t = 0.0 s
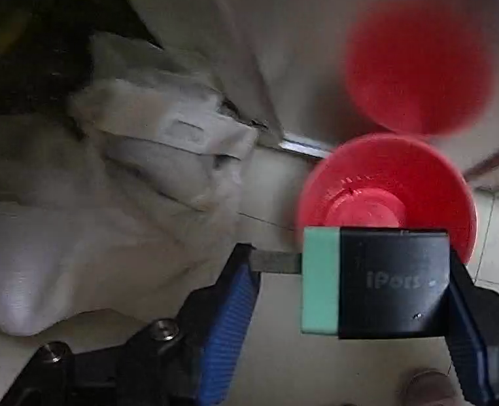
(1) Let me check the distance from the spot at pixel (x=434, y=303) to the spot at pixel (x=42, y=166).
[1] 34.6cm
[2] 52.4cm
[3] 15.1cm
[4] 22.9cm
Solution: 1
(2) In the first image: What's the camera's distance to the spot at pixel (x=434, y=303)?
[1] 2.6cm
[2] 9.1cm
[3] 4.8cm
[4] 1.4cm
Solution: 2
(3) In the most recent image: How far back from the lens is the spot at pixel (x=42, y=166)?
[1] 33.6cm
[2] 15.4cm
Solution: 1
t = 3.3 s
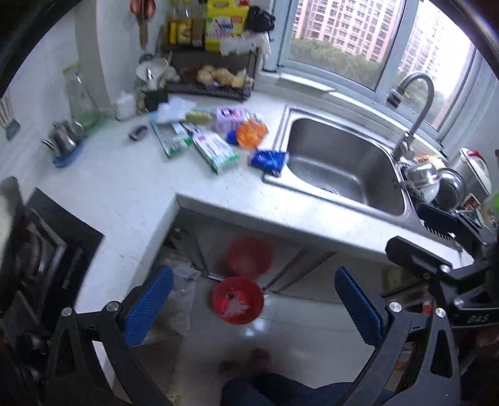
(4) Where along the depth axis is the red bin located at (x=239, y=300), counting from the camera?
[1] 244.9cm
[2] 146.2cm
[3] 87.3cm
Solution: 3
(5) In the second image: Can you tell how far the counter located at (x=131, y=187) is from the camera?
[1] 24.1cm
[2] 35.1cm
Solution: 2
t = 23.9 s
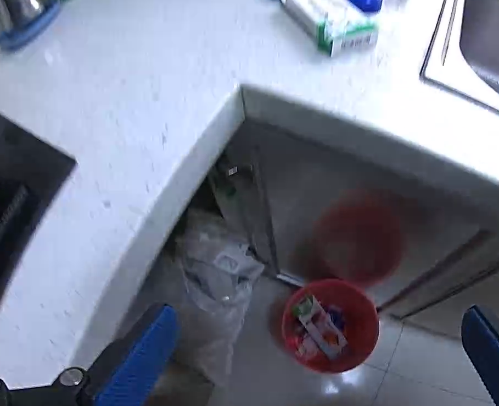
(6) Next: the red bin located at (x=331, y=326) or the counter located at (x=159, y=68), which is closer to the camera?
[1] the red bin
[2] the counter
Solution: 2
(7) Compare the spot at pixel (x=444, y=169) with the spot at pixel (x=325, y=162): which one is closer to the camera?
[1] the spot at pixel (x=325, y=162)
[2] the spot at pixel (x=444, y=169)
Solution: 2
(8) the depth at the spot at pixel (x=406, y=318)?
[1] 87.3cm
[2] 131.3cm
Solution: 1
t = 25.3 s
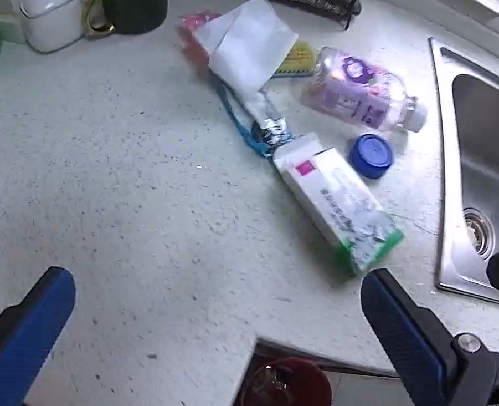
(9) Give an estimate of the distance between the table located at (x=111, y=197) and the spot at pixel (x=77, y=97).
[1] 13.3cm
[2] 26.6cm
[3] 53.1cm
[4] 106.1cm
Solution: 1
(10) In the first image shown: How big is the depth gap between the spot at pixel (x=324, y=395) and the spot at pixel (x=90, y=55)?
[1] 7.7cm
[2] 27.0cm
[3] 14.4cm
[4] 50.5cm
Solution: 2
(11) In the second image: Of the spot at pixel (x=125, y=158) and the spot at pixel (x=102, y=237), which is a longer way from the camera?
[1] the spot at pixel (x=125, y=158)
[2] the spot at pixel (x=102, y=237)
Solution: 1
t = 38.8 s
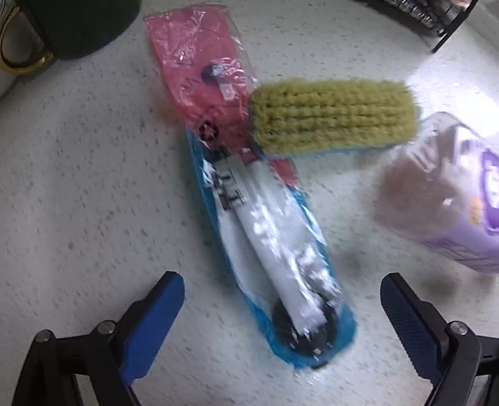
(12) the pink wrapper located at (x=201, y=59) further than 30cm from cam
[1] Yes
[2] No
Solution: 2
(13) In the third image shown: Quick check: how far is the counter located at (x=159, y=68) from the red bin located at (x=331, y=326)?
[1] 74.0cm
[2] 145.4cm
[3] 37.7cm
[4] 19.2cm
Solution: 1
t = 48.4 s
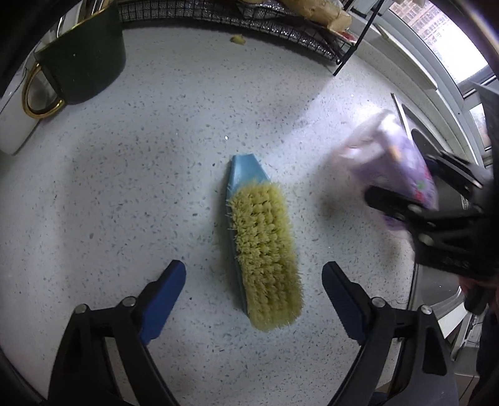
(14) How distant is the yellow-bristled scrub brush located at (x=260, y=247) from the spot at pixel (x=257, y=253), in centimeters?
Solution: 0.4cm.
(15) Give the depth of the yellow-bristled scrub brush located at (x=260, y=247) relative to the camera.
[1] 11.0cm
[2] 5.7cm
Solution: 1
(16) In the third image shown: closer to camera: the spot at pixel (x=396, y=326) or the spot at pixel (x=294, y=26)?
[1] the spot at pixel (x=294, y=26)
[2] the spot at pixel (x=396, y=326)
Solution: 1
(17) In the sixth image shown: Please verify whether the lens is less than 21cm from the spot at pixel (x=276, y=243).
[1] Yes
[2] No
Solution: 1
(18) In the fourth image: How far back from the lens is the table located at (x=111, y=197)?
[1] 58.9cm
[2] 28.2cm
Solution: 2
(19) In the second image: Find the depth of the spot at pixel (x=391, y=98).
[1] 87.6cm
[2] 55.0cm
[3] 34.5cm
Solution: 3
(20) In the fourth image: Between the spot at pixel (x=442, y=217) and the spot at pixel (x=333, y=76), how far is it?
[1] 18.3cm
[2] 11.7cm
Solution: 1
